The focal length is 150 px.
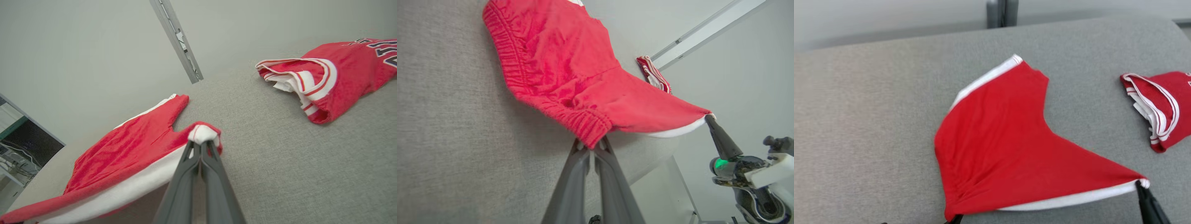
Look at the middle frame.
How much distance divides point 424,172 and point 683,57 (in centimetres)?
137.6

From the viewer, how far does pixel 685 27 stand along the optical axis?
3.386 ft

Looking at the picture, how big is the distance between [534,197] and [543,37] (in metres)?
0.17

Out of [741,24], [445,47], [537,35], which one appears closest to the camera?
[445,47]

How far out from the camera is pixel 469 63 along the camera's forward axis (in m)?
0.14

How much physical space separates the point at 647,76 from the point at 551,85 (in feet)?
1.31

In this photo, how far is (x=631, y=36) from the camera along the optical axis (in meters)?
1.01

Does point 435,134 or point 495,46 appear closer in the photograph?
point 435,134

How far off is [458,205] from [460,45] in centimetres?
13.8

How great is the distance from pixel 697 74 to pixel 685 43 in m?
0.27

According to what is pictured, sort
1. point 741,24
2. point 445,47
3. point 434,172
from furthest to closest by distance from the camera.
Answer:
point 741,24 → point 445,47 → point 434,172

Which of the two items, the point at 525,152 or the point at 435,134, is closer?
the point at 435,134

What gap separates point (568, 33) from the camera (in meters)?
0.19

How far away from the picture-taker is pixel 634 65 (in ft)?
1.54

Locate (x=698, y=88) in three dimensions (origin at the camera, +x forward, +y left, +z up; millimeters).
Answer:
(1022, -711, 207)

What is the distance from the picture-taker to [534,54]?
0.16m

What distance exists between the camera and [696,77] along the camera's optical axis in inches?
40.71

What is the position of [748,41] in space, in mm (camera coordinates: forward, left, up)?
(830, -900, 453)

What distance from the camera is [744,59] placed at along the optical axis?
843mm

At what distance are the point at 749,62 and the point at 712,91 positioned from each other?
23.5 cm

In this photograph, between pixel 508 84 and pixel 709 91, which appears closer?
pixel 508 84

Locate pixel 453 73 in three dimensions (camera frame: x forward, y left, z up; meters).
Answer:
(0.126, 0.121, 0.039)

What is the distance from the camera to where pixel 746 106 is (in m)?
0.83
